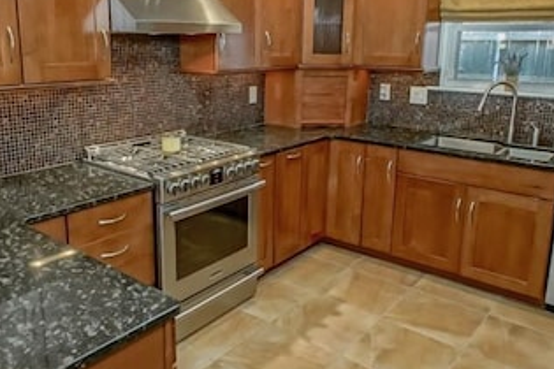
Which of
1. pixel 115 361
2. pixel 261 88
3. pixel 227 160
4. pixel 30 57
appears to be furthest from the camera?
pixel 261 88

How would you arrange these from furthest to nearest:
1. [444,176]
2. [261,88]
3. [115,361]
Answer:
1. [261,88]
2. [444,176]
3. [115,361]

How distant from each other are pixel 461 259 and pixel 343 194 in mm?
829

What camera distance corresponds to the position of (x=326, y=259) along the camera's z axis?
3.51 metres

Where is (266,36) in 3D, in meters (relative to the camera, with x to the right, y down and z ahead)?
(-0.07, -0.97, 3.09)

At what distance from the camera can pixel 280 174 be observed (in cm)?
309

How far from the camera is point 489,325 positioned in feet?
9.24

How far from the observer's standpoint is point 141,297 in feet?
4.08

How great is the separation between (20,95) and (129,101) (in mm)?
623

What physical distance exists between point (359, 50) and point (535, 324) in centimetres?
194

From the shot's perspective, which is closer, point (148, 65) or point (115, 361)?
point (115, 361)

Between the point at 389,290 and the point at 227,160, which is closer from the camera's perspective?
the point at 227,160

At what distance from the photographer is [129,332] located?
1105mm

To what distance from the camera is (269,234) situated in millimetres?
3124

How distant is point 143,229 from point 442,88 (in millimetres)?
2274

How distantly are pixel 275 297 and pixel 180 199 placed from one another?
990 mm

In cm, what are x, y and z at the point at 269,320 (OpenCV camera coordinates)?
(-5, 72, 279)

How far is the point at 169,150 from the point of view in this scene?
8.66 feet

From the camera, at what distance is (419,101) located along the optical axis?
3.54m

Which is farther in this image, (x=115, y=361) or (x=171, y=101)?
(x=171, y=101)

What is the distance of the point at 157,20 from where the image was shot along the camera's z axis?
2.25 metres

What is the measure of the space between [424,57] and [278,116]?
1093 mm

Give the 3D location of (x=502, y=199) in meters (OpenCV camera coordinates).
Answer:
(1.26, 0.07, 2.88)
